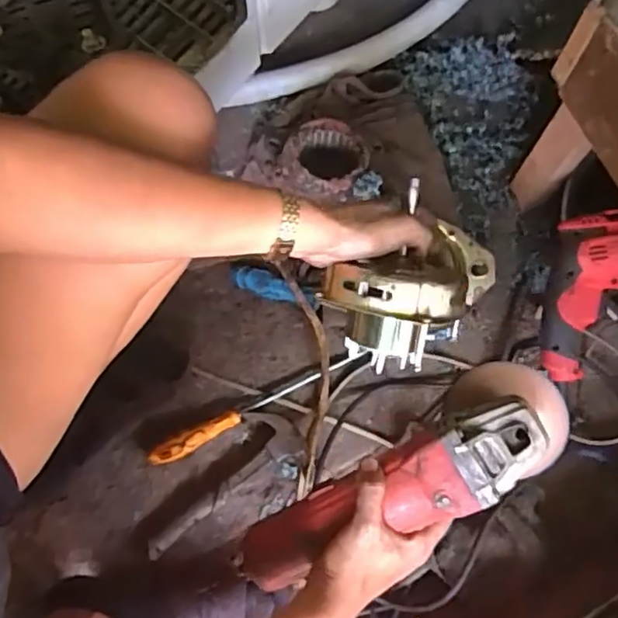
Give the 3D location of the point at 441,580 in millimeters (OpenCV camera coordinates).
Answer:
(136, 278, 638)

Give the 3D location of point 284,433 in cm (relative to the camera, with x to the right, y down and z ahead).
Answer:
(-2.8, 14.1, 70.4)

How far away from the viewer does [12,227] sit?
1.174ft

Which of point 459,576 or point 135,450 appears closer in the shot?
point 459,576

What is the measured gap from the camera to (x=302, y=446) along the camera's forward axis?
2.296ft

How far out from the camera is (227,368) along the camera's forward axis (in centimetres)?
74.1

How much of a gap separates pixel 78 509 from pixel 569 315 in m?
0.58

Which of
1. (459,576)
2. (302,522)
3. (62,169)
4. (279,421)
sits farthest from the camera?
(279,421)

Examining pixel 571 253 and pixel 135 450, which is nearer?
pixel 571 253

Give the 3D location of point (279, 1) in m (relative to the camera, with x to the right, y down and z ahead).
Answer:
(-0.035, -0.358, 0.724)

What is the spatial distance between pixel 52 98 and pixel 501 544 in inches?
22.99

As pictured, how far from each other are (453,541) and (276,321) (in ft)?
1.05

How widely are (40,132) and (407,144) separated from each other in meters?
0.52

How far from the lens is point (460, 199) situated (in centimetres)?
79.1

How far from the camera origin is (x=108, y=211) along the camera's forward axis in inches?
14.93

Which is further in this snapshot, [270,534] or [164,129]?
[270,534]

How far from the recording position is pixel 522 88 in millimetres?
810

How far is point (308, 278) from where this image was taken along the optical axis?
0.77m

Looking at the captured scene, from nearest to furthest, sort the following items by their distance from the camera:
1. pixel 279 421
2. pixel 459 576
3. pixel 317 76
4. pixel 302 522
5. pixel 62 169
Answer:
pixel 62 169, pixel 302 522, pixel 459 576, pixel 279 421, pixel 317 76

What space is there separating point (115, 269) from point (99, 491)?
1.211ft

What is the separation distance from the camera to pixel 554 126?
0.66 metres

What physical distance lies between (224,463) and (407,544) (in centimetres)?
30.2

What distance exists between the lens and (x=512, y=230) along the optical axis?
2.624 ft
